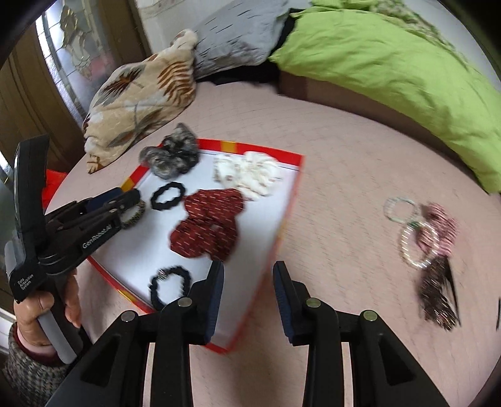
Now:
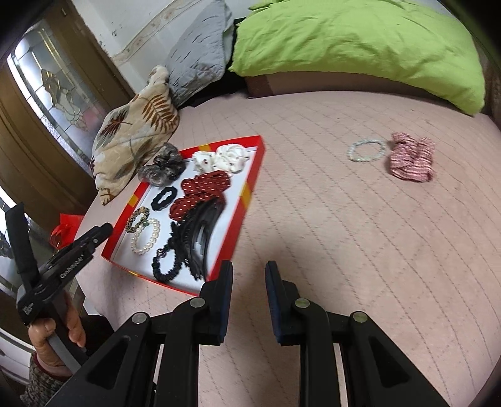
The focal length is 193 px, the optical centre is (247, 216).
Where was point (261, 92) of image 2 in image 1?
[294, 92]
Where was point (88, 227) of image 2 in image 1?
[68, 195]
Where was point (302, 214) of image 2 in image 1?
[335, 270]
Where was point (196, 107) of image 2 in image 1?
[218, 85]
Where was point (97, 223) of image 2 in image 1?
[78, 194]
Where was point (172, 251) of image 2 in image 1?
[179, 278]
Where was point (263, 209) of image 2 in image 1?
[294, 252]
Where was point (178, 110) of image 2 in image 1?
[197, 83]
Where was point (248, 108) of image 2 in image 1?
[281, 108]
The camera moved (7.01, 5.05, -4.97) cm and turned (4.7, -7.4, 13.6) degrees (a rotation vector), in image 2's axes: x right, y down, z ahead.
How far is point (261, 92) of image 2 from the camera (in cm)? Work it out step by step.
Same point in image 1: (294, 92)
Lens distortion: too large to triangulate
Depth by eye ≈ 52.5 cm
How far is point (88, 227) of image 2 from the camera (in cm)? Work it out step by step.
Same point in image 1: (68, 195)
Lens distortion: too large to triangulate
Depth by eye ≈ 47.5 cm
